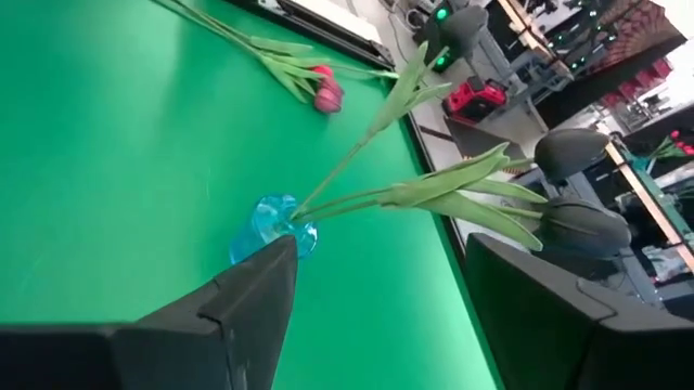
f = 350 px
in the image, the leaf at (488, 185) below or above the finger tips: Above
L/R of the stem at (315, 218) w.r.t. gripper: Left
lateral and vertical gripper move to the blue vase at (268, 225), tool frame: Left: 8 centimetres, down: 8 centimetres
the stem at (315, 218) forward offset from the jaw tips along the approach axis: 19 centimetres
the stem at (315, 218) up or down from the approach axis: Down
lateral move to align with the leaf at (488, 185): Right: 9 centimetres
